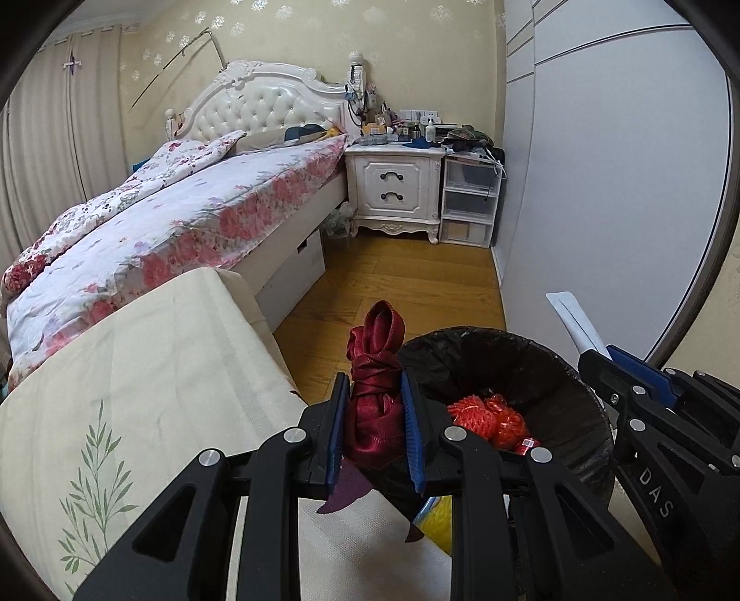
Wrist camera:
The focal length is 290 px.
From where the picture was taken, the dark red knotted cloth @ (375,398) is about 10.7 cm away.
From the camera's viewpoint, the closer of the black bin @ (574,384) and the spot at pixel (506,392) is the black bin @ (574,384).
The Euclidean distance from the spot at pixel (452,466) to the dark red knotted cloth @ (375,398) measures 4.6 cm.
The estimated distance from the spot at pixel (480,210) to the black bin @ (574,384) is 145.4 cm.
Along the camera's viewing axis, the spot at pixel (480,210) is 147.7 cm out.
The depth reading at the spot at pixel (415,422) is 8.3 cm.
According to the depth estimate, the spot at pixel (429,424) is 8.1 cm from the camera.
